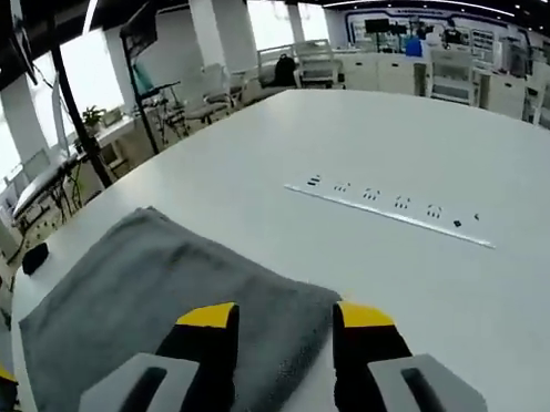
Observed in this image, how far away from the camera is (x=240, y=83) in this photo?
129.27 inches

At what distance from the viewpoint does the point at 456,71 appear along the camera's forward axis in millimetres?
1424

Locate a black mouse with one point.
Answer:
[33,258]

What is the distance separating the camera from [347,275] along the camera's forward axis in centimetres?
19.9

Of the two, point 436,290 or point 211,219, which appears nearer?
point 436,290

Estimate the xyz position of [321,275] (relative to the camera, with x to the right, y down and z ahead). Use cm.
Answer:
(4.2, 6.4, 20.6)

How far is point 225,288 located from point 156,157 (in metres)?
0.51

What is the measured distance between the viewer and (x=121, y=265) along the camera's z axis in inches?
10.43

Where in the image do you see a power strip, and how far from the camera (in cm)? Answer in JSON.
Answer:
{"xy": [387, 208], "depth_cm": 25.4}

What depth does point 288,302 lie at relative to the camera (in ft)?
0.62

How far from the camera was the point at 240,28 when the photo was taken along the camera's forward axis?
340.9 centimetres

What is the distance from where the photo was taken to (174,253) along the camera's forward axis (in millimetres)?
267

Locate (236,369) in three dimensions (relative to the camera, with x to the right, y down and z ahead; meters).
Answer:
(-0.030, 0.127, 0.148)

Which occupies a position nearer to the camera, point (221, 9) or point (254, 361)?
point (254, 361)

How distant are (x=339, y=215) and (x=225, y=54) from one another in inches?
168.68

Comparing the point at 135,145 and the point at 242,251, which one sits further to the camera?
the point at 135,145

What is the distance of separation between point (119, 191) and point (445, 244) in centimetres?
61.8

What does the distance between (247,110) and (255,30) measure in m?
4.90

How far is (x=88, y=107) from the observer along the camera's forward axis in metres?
2.10

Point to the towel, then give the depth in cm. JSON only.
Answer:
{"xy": [144, 286], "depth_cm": 23.0}
